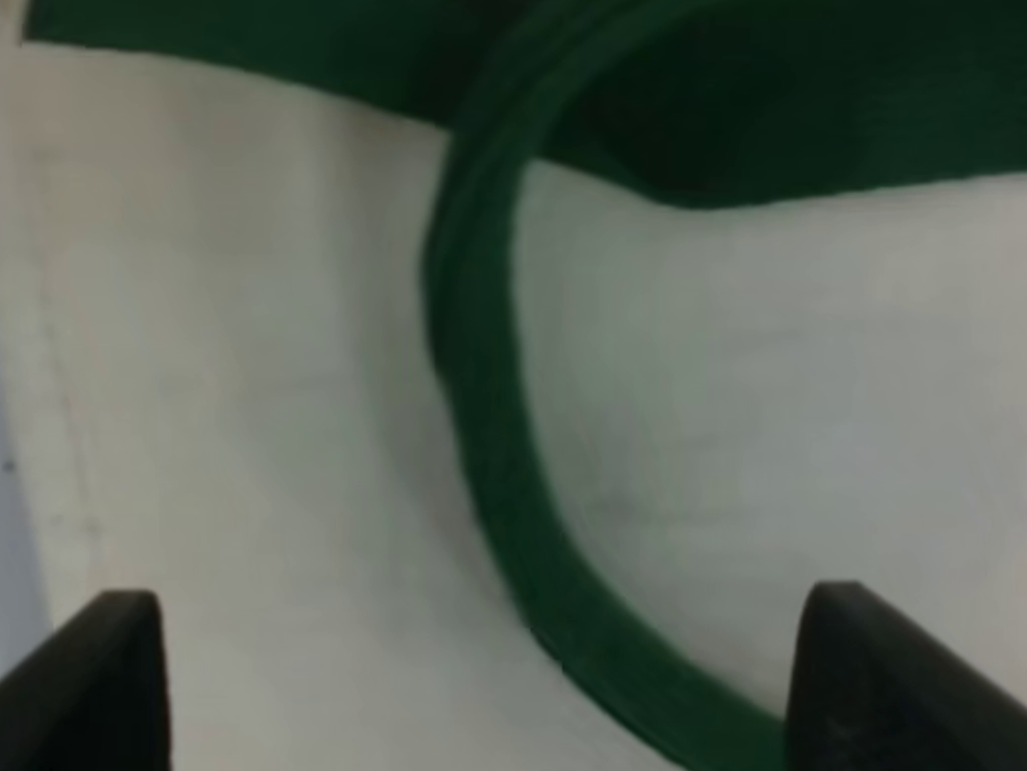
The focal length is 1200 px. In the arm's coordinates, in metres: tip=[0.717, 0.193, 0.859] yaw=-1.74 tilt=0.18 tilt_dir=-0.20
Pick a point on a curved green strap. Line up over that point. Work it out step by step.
Curved green strap: pixel (483, 392)
Where the gripper would land: (460, 426)
Gap right in the picture ≈ 0.004 m
Gap up in the picture ≈ 0.006 m
Picture right, in the arm's axes = (cos(yaw), sin(yaw)) = (cos(-1.74), sin(-1.74)) = (-0.168, -0.986)
Picture up, in the arm's axes = (-sin(yaw), cos(yaw)) = (0.986, -0.168)
Move = gap right × picture right + gap up × picture up = 0.004 × (-0.168, -0.986) + 0.006 × (0.986, -0.168) = (0.005, -0.005) m
Goal = tip + move = (0.717, 0.193) + (0.005, -0.005) = (0.722, 0.188) m
Length of the move = √(0.005² + (-0.005)²) = 0.007 m
Lined up already (within 0.02 m)? 0.007 < 0.02, so yes
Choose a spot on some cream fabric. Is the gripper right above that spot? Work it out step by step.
Cream fabric: pixel (259, 392)
Where the gripper would land: (460, 426)
Gap right in the picture ≈ -0.037 m
Gap up in the picture ≈ 0.006 m
Picture right, in the arm's axes = (cos(yaw), sin(yaw)) = (cos(-1.74), sin(-1.74)) = (-0.168, -0.986)
Picture up, in the arm's axes = (-sin(yaw), cos(yaw)) = (0.986, -0.168)
Move = gap right × picture right + gap up × picture up = -0.037 × (-0.168, -0.986) + 0.006 × (0.986, -0.168) = (0.012, 0.035) m
Goal = tip + move = (0.717, 0.193) + (0.012, 0.035) = (0.729, 0.228) m
Length of the move = √(0.012² + 0.035²) = 0.037 m
Lined up (within 0.02 m)? 0.037 ≥ 0.02, so no
